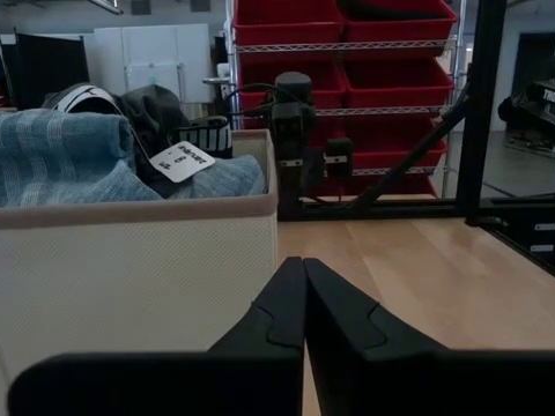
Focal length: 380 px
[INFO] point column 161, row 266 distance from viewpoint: 216 mm.
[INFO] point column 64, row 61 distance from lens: 3749 mm.
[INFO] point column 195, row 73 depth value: 4528 mm.
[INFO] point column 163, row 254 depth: 214 mm.
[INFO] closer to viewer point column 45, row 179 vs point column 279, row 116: Point column 45, row 179.
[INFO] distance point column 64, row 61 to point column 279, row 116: 4069 mm.
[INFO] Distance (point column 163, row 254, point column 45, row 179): 116 mm.
